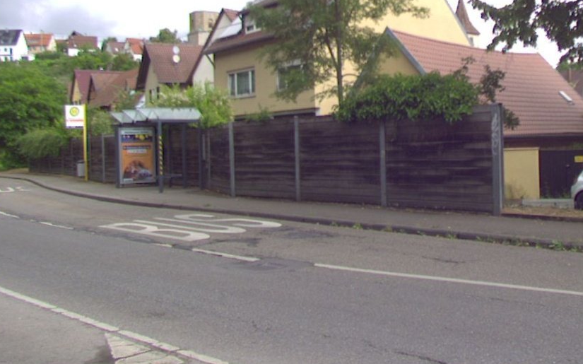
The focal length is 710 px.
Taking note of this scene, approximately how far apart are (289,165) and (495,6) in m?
6.38

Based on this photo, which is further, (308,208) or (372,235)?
(308,208)

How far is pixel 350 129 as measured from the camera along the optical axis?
1610 centimetres

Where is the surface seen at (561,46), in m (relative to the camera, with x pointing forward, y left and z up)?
(14.05, -5.62, 2.74)

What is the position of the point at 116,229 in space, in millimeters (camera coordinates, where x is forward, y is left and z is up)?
(15466, 3633, -947)

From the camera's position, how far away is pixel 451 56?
1214 inches

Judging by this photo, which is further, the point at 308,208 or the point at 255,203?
the point at 255,203

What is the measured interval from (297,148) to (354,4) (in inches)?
151

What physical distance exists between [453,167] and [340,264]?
16.1 ft

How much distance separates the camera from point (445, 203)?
13888mm

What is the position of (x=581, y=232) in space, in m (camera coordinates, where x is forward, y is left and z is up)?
(10.48, -4.48, -0.76)

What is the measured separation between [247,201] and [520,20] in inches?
332

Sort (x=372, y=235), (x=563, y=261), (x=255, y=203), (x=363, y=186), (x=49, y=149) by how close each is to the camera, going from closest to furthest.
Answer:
(x=563, y=261) → (x=372, y=235) → (x=363, y=186) → (x=255, y=203) → (x=49, y=149)

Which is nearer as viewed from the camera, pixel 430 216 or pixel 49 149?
pixel 430 216

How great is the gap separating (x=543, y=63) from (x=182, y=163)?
22.1 m

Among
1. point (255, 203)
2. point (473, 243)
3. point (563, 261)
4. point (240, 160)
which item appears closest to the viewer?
point (563, 261)

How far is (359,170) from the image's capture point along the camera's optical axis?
15921mm

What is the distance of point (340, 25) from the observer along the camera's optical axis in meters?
17.4

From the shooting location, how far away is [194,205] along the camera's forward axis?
18.7 m

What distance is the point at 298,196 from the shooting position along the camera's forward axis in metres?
17.6

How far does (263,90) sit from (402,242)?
83.8ft

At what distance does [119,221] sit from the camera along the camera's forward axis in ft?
55.4

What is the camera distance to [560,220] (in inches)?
467
